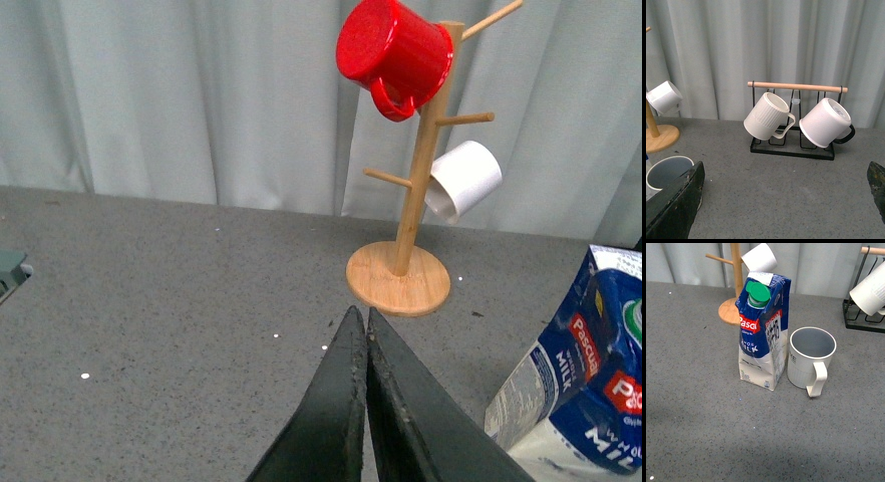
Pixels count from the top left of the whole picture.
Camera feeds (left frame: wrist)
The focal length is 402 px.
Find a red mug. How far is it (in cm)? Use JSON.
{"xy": [391, 49], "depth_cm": 29.6}
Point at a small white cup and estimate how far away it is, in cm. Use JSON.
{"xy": [461, 181], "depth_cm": 41.5}
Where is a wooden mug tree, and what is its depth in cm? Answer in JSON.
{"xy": [410, 199], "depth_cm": 43.3}
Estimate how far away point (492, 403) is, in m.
0.36
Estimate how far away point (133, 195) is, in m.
0.65
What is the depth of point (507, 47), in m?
0.46
